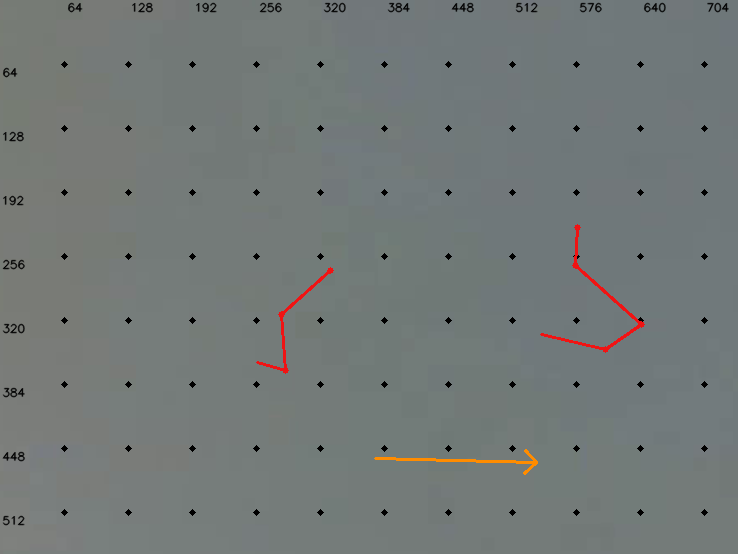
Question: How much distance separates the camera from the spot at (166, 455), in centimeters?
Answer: 54.5 cm

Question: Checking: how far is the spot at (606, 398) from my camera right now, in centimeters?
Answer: 55.8 cm

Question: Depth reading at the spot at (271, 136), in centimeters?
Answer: 51.1 cm

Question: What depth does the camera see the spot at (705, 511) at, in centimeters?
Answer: 57.9 cm

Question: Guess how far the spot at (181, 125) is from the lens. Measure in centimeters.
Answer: 50.6 cm

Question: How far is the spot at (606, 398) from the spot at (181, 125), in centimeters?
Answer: 18.3 cm

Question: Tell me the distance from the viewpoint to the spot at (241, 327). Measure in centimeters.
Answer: 53.2 cm

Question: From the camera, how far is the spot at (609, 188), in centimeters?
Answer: 53.1 cm

